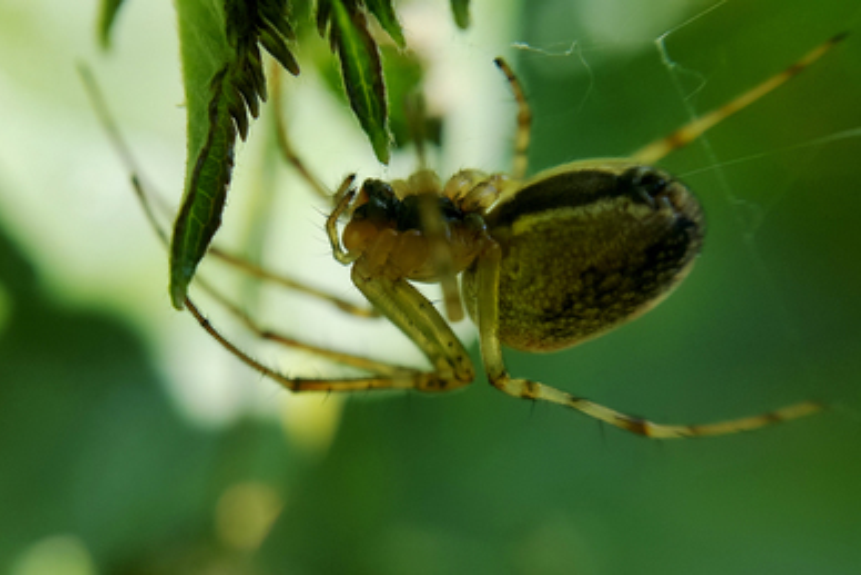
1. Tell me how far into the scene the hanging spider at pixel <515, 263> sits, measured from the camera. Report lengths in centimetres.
1.9 cm
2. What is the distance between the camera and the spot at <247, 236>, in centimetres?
2.6 cm
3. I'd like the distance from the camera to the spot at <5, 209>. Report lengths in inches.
0.9 in
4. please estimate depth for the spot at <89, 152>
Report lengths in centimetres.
2.3 cm
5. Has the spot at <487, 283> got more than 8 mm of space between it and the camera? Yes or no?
yes
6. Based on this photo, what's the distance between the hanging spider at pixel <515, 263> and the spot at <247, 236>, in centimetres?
0.9 cm
